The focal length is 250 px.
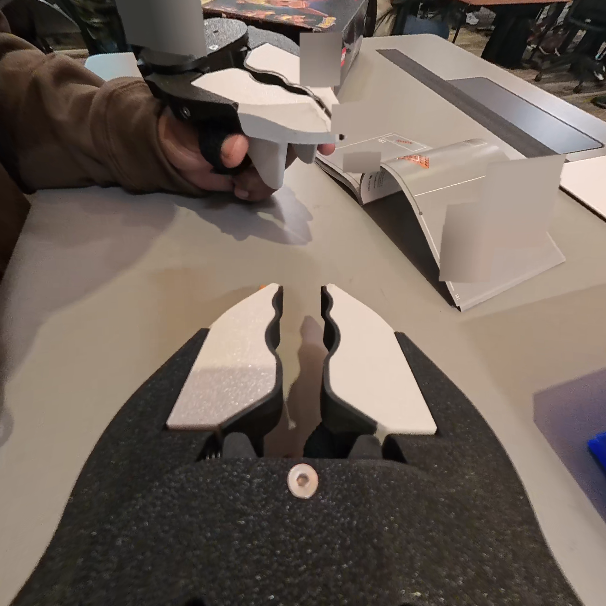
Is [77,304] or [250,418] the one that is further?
[77,304]

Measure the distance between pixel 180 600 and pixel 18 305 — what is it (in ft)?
0.839

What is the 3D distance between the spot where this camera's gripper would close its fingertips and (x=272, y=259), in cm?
8.9

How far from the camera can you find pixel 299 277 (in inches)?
8.43

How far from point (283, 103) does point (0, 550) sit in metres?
0.261

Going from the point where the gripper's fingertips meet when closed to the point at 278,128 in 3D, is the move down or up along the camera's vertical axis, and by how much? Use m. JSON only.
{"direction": "up", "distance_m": 0.086}

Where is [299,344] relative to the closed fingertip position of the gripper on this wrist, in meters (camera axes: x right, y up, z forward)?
(-0.002, -0.038, 0.037)

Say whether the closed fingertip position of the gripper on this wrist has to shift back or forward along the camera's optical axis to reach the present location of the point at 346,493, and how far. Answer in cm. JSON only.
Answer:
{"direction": "back", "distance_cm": 9.6}

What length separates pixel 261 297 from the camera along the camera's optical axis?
0.371 feet

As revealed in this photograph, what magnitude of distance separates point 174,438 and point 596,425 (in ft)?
0.777

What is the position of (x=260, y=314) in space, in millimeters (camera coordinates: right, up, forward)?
(-17, -5, 103)

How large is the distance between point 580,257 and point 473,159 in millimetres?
133

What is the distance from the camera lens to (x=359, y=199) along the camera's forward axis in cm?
26.2

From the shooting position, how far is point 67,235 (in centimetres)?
23.3

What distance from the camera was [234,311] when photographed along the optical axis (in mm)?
104

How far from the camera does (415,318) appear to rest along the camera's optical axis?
19.5 centimetres

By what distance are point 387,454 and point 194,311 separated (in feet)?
0.556

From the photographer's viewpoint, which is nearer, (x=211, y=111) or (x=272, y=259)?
(x=211, y=111)

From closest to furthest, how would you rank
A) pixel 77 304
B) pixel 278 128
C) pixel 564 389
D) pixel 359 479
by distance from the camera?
pixel 359 479 < pixel 278 128 < pixel 564 389 < pixel 77 304

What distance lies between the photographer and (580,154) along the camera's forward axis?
331 mm

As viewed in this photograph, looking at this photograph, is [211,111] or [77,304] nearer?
[211,111]

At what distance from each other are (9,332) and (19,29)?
1.305 ft

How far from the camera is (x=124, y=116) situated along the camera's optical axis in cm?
20.9

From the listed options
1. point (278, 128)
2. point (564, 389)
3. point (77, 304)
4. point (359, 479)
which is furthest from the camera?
point (77, 304)

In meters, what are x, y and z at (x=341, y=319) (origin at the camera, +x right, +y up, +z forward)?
(0.015, -0.007, 0.101)

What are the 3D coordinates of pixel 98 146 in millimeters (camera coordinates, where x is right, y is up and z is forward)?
(-181, 139, 226)

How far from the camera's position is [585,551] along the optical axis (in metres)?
0.126
